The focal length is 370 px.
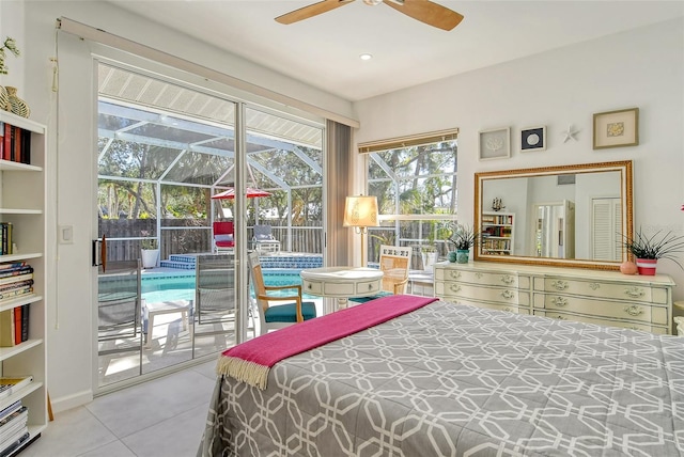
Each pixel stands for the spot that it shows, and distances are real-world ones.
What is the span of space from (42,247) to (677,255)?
4332 millimetres

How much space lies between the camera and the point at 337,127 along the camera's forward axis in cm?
446

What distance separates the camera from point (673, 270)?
9.22 ft

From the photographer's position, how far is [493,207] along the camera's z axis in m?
3.64

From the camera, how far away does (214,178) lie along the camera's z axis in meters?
3.35

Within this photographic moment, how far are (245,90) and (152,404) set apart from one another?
2624 mm

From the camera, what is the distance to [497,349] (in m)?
1.58

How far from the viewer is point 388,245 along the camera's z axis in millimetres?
4480

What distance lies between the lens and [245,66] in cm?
343

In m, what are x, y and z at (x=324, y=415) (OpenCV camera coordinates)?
(-0.06, 0.62, 1.21)

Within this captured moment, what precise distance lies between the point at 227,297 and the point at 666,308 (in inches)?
134

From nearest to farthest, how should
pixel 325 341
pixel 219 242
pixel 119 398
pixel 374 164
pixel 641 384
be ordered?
pixel 641 384 → pixel 325 341 → pixel 119 398 → pixel 219 242 → pixel 374 164

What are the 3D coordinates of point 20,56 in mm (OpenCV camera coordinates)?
(-1952, -1049, 2221)

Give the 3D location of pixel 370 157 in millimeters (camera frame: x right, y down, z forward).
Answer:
(359, -901, 4633)

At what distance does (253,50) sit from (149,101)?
3.28 feet

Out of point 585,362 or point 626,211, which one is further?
point 626,211

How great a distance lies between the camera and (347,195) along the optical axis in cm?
457

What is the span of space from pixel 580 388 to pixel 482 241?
2.58 metres

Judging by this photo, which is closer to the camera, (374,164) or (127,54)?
(127,54)

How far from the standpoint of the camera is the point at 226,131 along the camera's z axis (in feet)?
11.2

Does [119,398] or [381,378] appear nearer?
[381,378]

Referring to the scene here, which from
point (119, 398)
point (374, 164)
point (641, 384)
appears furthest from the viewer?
point (374, 164)

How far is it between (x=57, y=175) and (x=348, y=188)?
295cm
